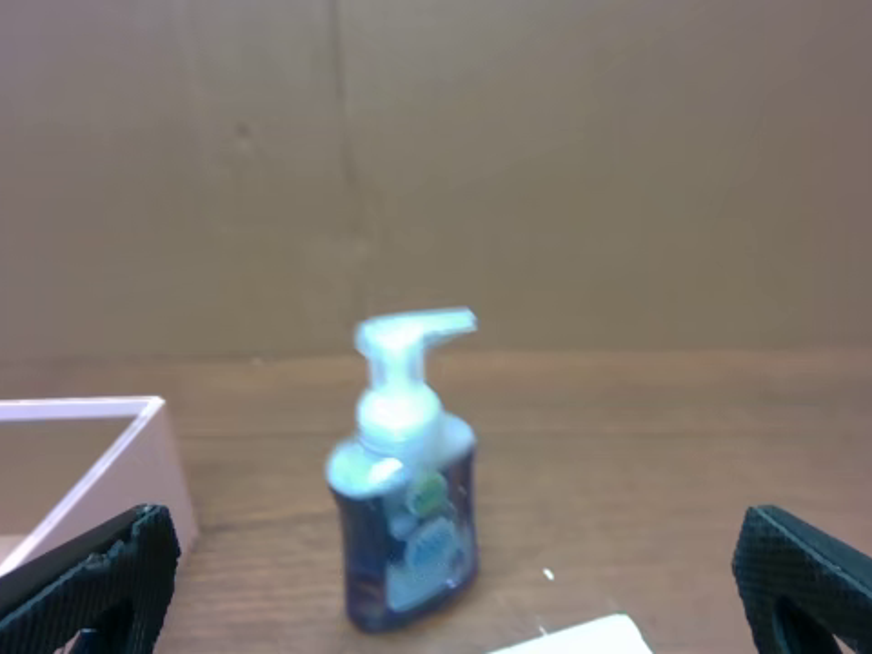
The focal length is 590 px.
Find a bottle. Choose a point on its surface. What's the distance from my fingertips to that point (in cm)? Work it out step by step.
Where the fingertips would meet: at (445, 541), depth ≈ 9.5 cm
Bottle: at (402, 464), depth ≈ 28.0 cm
Forward = object depth − fingertip depth = 28.0 − 9.5 = 18.5 cm
Right of the fingertips ≈ -2.1 cm
Down from the fingertips ≈ 3.1 cm
Straight-line distance = √(forward² + right² + down²) = √(18.5² + (-2.1)² + 3.1²) = 18.9 cm
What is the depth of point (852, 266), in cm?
59.8
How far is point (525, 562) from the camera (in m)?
0.360
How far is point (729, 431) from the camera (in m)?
0.480
